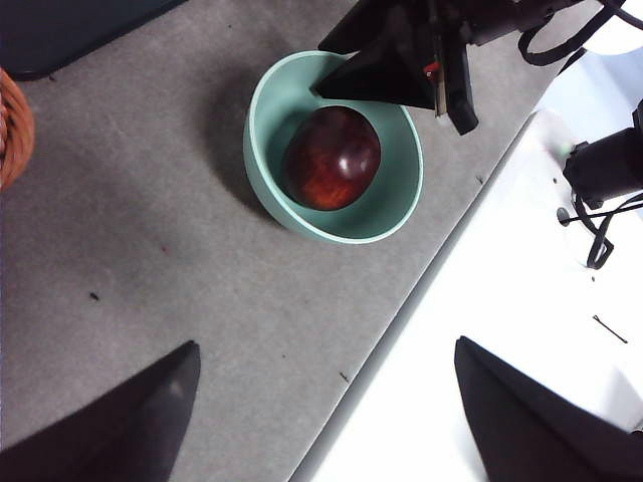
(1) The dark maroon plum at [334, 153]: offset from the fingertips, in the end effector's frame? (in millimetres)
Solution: 2 mm to the right / 26 mm up / 164 mm forward.
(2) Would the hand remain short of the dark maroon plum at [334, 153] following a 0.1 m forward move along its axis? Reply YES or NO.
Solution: YES.
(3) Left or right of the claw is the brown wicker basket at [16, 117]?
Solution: Left.
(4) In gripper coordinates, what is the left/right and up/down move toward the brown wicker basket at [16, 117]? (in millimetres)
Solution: 127 mm to the left / 53 mm up.
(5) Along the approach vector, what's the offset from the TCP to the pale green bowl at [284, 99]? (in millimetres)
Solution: 209 mm.
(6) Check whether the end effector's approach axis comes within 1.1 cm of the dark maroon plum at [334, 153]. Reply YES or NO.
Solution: NO.
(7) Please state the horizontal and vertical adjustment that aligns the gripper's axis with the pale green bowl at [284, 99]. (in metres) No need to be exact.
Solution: 0.03 m to the left / 0.05 m up.
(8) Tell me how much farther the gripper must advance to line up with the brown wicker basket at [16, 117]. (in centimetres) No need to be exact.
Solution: 9 cm.
